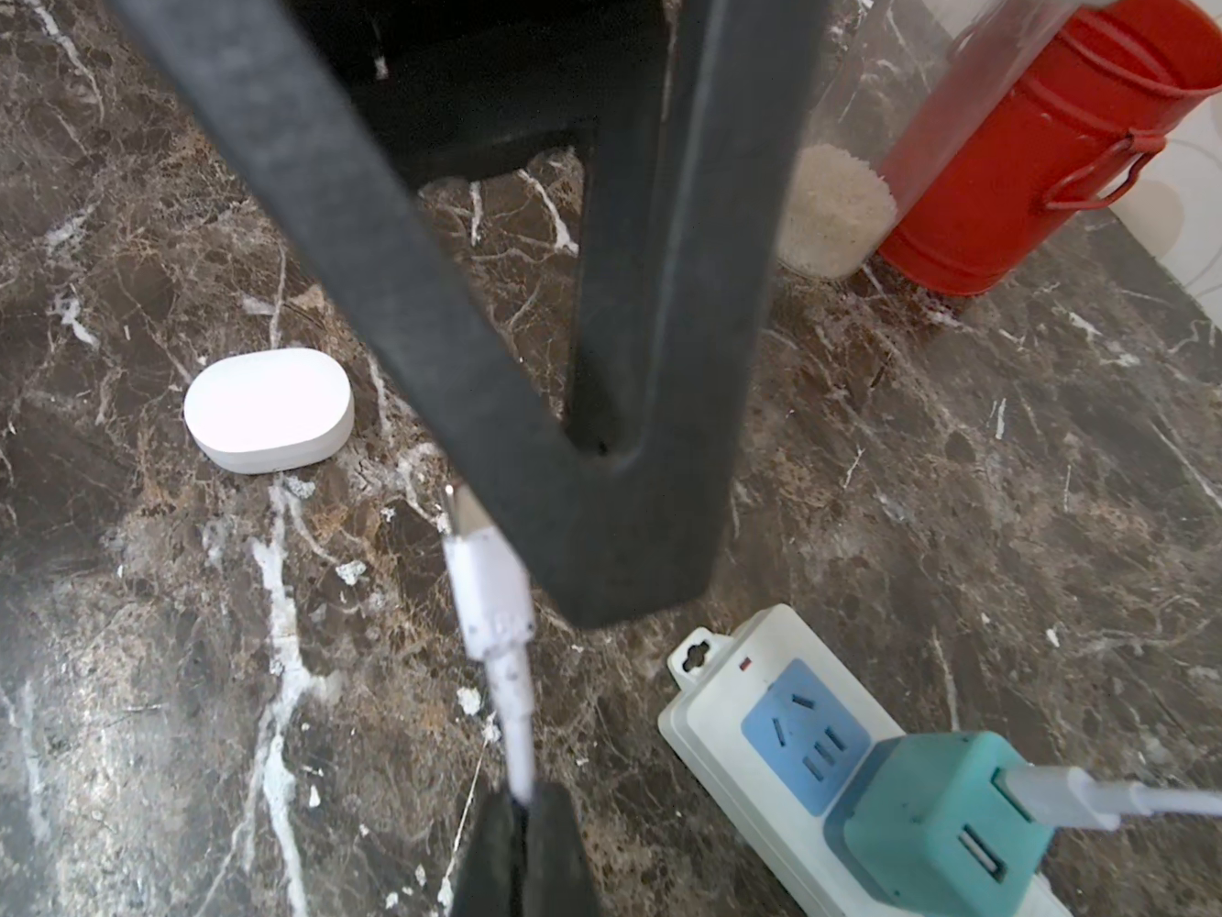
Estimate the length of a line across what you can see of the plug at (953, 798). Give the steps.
True size ≈ 5.1 cm
Edge pixels: (901, 908), (985, 733)
Size in pixels = √((985 − 901)² + (908 − 733)²) = 194 px
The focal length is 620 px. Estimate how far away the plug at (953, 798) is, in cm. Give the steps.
Depth = focal length × true size / size in pixels = 620 × 5.1 / 194 = 16.3 cm
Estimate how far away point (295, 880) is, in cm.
19.2
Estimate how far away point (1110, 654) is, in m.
0.267
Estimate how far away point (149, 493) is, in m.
0.235
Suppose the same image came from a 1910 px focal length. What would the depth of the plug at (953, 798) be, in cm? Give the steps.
Depth = focal length × true size / size in pixels = 1910 × 5.1 / 194 = 50.2 cm
